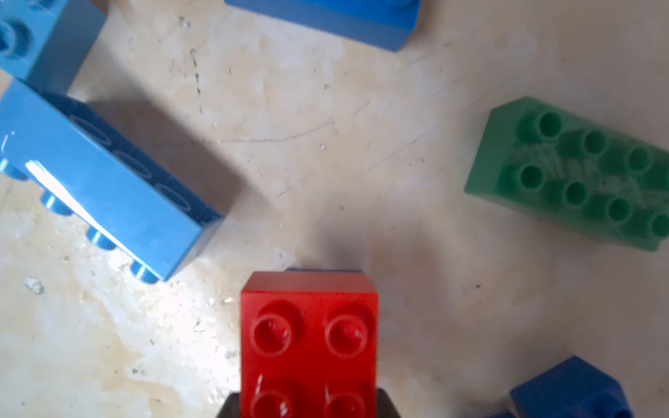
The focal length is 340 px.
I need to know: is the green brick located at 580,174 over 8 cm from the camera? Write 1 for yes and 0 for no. 1
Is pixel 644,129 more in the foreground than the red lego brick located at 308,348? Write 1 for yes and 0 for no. 0
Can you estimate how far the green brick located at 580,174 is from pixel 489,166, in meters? approximately 0.029 m
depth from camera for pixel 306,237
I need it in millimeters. approximately 130 mm
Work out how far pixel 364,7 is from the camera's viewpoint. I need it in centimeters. approximately 11.1 cm
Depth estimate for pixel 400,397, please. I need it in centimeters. approximately 13.9 cm
